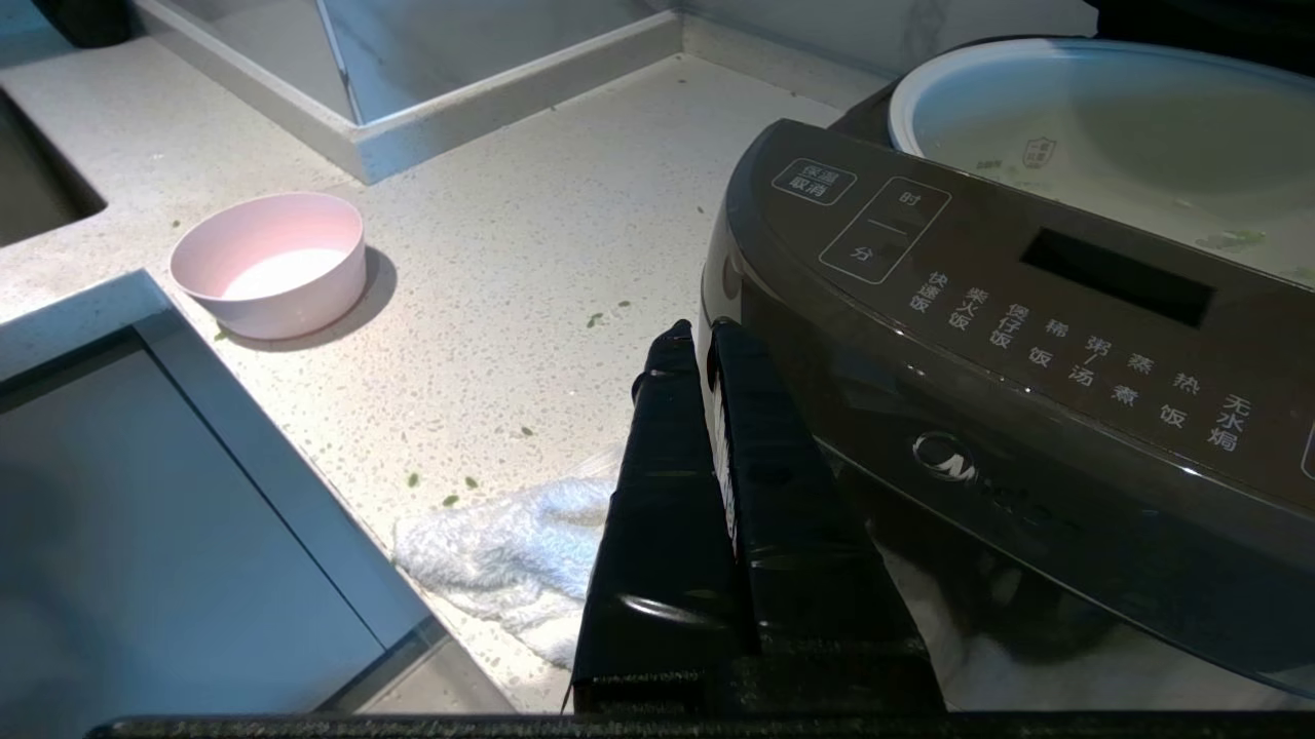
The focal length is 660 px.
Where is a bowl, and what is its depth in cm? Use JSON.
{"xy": [267, 263], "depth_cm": 47.8}
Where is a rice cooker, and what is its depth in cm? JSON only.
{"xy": [1011, 255], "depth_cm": 17.1}
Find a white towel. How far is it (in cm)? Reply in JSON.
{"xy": [499, 555], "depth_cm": 30.0}
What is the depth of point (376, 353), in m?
0.426
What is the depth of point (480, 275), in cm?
48.3
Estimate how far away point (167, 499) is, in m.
0.609
